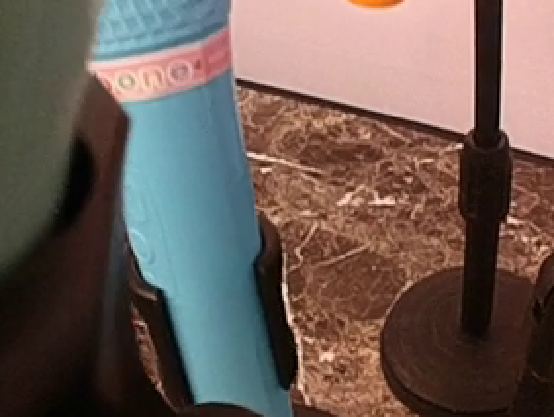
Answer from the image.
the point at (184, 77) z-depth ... 14 centimetres.
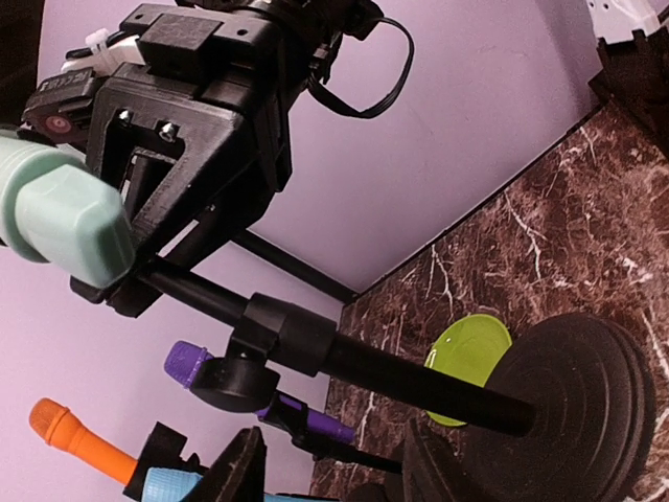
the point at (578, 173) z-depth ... 40 centimetres.
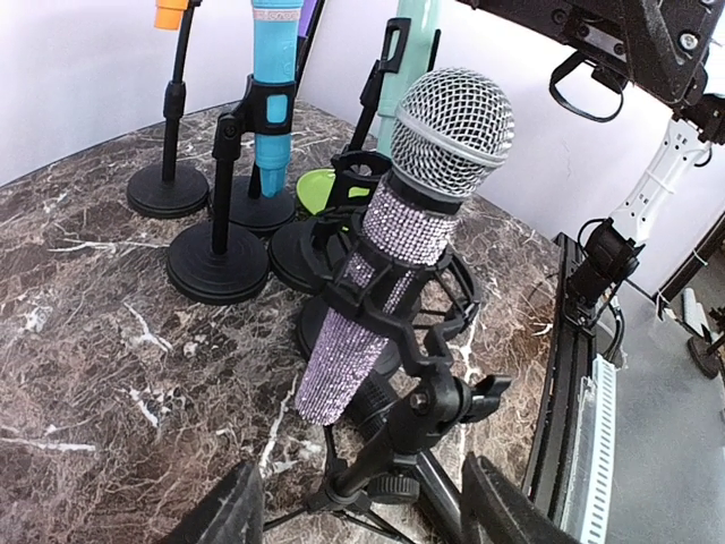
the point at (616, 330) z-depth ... 54 centimetres.
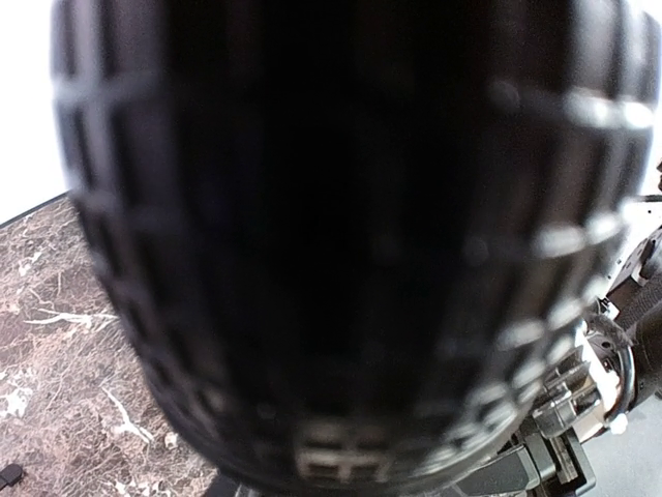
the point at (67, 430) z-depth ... 23 centimetres.
